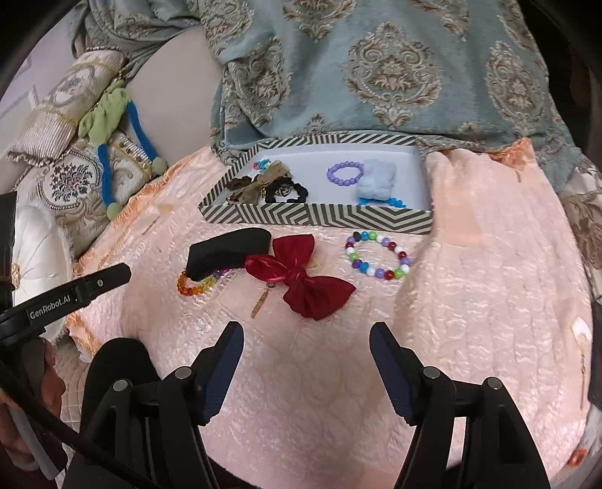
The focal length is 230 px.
Let me know the depth of the spot at (122, 151).
~59.6 centimeters
Please compare the spot at (391, 354) and the spot at (258, 387) and say which is nearer to the camera.
The spot at (391, 354)
I'd like the distance from the camera to the spot at (312, 73).
~37.9 centimeters
Please tell me the depth of the spot at (294, 218) as seen from the camera.
~28.8 centimeters
What's the distance from my viewpoint to the spot at (141, 166)?
~66.2 centimeters
Under 70 centimeters from the camera, the spot at (235, 174)? Return a boolean.
True
